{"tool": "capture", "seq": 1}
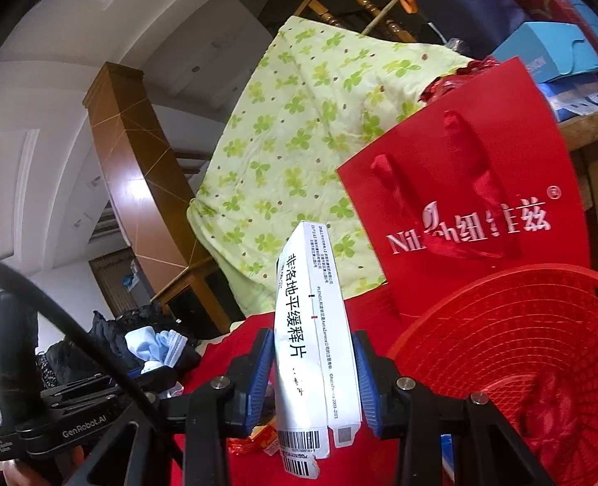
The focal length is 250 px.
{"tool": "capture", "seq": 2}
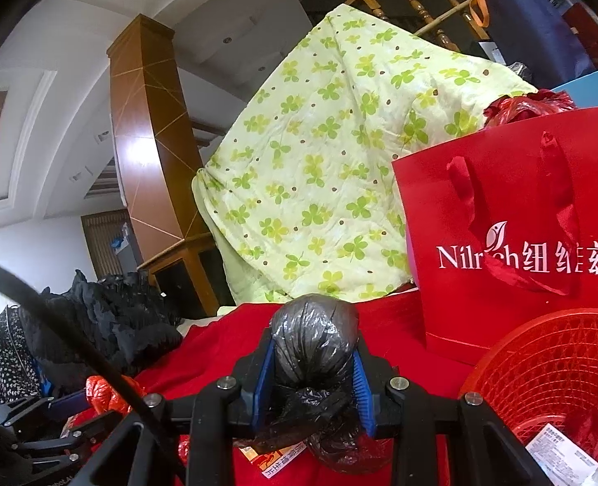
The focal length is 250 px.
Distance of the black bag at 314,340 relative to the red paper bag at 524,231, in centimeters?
~27.2 centimeters

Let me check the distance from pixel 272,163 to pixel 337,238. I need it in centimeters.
~46.2 centimeters

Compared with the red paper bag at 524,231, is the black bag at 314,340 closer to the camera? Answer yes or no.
yes

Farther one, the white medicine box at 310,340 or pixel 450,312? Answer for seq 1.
pixel 450,312

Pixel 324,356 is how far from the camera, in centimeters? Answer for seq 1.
~9.8 centimeters

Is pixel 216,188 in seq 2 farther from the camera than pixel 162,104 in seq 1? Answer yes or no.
no

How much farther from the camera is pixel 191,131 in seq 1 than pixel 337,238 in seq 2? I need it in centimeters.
204.3 centimeters

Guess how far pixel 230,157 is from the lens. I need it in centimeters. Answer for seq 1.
~127.0 centimeters

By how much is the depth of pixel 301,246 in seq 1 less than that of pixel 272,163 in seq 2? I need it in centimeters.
100.6 centimeters

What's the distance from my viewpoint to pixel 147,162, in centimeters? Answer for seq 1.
~127.9 centimeters

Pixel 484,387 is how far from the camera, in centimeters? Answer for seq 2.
~14.2 centimeters

